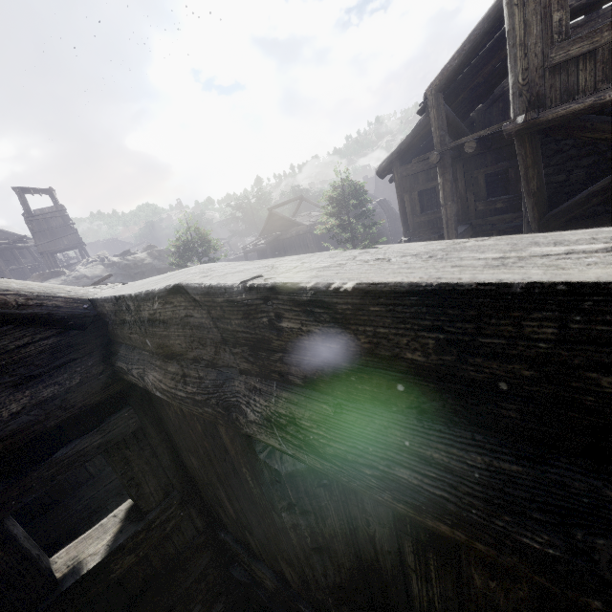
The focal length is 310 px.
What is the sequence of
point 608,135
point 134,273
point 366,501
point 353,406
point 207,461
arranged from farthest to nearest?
point 134,273 > point 608,135 > point 207,461 > point 366,501 > point 353,406

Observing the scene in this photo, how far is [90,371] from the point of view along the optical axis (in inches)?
95.8

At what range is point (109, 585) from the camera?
2840 millimetres

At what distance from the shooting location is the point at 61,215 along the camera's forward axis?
99.6ft

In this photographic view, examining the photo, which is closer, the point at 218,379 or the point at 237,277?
the point at 237,277

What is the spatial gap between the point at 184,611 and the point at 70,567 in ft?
5.03

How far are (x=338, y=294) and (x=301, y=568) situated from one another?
8.02ft

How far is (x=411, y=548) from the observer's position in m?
1.24

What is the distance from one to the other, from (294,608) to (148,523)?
1.55 meters

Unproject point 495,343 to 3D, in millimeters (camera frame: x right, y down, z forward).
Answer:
(359, 71, 579)

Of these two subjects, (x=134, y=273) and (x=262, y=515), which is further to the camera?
(x=134, y=273)

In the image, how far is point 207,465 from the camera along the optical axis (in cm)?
260

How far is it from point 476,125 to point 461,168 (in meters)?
4.89

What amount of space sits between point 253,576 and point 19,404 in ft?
9.13

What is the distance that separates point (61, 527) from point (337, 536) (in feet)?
16.3

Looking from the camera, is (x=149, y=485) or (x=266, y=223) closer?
(x=149, y=485)

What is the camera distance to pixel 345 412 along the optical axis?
35.8 inches

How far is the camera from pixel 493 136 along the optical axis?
864 centimetres

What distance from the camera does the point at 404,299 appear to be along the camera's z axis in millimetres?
651

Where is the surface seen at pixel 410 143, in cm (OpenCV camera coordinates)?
(407, -629, 1188)

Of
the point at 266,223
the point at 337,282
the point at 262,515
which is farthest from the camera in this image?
the point at 266,223

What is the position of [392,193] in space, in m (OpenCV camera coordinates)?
(13.31, -17.28, 47.06)

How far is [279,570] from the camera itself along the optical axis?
2652 mm
